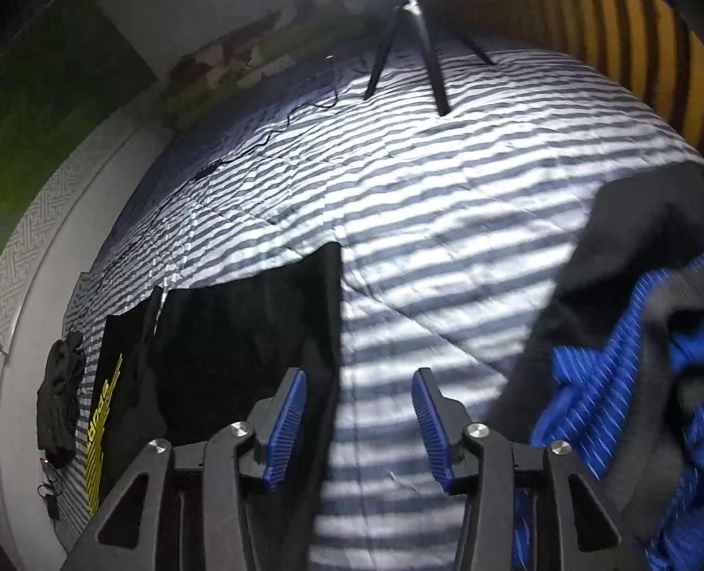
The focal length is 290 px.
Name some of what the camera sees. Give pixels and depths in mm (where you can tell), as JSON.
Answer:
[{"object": "blue striped garment", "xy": [630, 374]}, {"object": "striped bedspread", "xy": [426, 202], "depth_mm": 198}]

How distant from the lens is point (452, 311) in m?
0.152

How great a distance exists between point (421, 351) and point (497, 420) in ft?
0.183

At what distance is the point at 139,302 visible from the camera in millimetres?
324

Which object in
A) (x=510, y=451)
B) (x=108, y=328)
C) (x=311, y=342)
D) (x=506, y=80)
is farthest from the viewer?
(x=108, y=328)

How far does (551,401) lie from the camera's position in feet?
0.305

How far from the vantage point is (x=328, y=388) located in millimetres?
156

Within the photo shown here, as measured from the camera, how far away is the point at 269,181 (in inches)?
12.16

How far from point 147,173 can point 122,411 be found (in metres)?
1.077

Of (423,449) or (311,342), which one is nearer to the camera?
(423,449)

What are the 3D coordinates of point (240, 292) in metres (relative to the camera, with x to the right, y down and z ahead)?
(-0.095, 0.005, 0.231)

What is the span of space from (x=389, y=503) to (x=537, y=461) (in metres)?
0.087

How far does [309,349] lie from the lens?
6.89 inches

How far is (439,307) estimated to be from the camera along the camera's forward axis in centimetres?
15.6

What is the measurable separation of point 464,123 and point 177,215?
431 mm

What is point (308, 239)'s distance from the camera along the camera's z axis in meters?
0.228

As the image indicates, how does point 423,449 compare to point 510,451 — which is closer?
point 510,451

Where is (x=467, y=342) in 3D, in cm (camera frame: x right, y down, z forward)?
(6.0, 3.0, 14.0)
